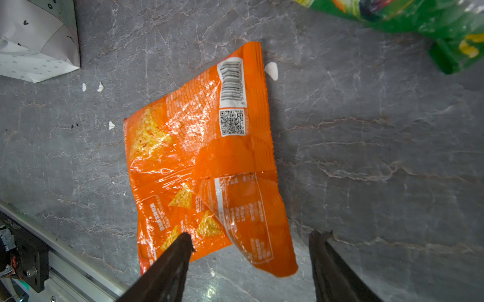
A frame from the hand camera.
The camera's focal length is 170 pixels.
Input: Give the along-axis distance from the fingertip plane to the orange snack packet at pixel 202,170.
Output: 3.1 centimeters.
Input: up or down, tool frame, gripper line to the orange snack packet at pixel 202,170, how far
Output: 2.4 centimeters up.
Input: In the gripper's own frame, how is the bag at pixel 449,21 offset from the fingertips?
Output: Go 8.7 centimeters right, 9.9 centimeters up and 2.5 centimeters forward.
